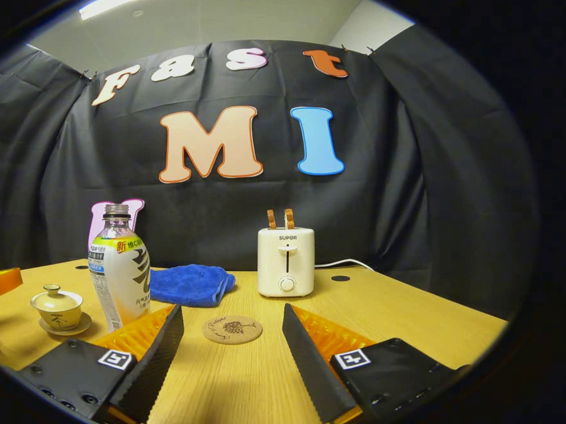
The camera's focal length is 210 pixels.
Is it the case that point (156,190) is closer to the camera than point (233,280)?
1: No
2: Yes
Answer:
1
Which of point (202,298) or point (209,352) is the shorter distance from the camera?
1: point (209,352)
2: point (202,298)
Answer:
1
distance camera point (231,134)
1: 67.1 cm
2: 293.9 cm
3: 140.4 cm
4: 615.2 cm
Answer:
1
